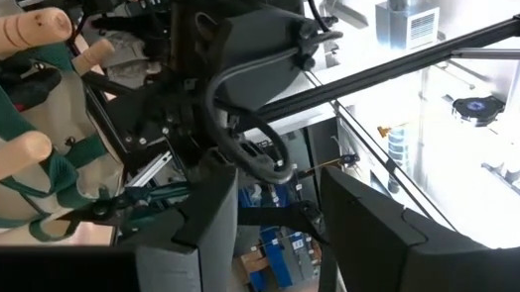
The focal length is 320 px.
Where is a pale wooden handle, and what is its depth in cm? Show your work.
Location: (101, 49)
Edge pixels: (76, 68), (110, 43)
Size in the image = sqrt((110 - 76)**2 + (68 - 43)**2) = 42 px
True size ~ 4.2 cm
Depth = focal length * true size / size in the image = 320 * 4.2 / 42 = 32.0 cm
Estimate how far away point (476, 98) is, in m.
2.436
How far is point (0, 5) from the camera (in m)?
0.250
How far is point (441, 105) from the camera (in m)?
2.971
